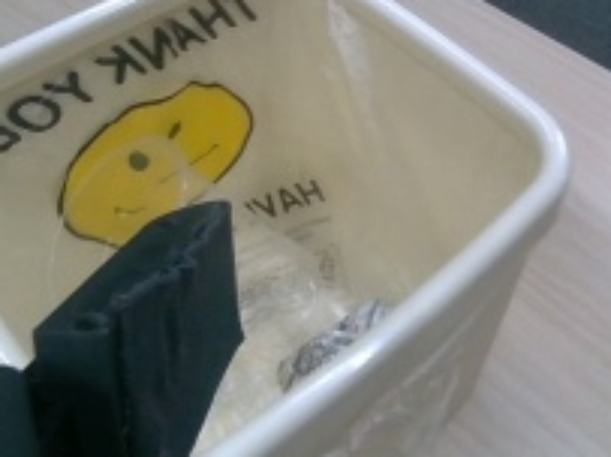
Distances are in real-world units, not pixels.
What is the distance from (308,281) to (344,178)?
5.3 centimetres

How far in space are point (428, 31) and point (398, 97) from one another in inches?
1.35

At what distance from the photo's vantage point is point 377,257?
32.1 centimetres

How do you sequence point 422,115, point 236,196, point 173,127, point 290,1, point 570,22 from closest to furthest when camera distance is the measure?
point 422,115 < point 290,1 < point 173,127 < point 236,196 < point 570,22

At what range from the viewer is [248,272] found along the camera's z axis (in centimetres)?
32.9

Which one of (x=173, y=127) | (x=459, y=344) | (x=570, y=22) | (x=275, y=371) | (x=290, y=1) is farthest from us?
(x=570, y=22)

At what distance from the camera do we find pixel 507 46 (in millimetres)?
431

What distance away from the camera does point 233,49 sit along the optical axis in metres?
0.268

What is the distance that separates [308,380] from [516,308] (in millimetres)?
194

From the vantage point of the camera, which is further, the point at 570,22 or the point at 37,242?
the point at 570,22

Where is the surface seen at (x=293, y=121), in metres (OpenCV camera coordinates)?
(-0.005, -0.049, 0.303)

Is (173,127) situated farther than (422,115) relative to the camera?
Yes

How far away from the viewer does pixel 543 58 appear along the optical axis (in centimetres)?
42.2

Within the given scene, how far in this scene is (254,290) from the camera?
0.324 meters

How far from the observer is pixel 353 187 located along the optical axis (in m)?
0.311

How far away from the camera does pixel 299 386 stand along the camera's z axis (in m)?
0.147

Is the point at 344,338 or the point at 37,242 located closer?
the point at 37,242

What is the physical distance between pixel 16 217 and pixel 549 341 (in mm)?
231

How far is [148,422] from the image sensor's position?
0.074 m

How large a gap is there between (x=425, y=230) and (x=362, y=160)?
4.2 centimetres

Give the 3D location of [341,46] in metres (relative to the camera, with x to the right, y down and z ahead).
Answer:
(0.014, -0.071, 0.251)

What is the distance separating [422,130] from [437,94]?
22mm

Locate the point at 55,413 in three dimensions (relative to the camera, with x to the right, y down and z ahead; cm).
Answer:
(-2.4, 1.8, 6.9)
